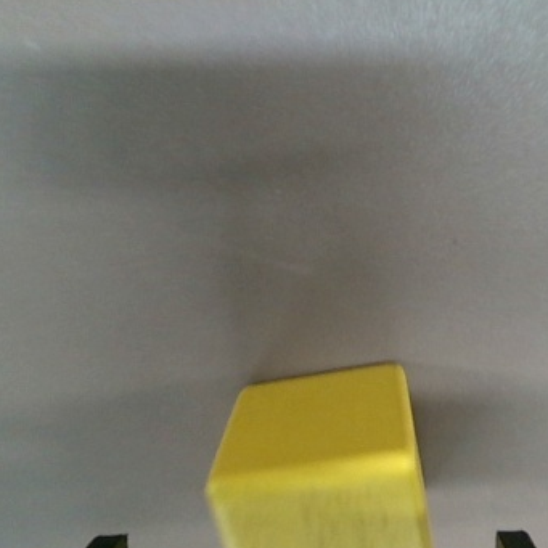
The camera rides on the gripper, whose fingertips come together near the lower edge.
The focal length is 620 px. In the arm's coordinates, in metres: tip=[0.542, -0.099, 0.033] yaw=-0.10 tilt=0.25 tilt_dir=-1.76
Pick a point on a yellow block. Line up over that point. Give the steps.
Yellow block: pixel (328, 524)
Spot straight below the gripper: (313, 543)
Gap right in the image ≈ 0.005 m
Gap up in the image ≈ 0.019 m
Image right, in the arm's axes = (cos(yaw), sin(yaw)) = (cos(-0.10), sin(-0.10)) = (0.995, -0.100)
Image up, in the arm's axes = (-sin(yaw), cos(yaw)) = (0.100, 0.995)
Move = gap right * image right + gap up * image up = 0.005 * (0.995, -0.100) + 0.019 * (0.100, 0.995) = (0.007, 0.018) m
New position = tip + move = (0.542, -0.099) + (0.007, 0.018) = (0.549, -0.081) m
Distance to move = sqrt(0.007^2 + 0.018^2) = 0.019 m
Lined up already (within 0.02 m)? 0.019 < 0.02, so yes
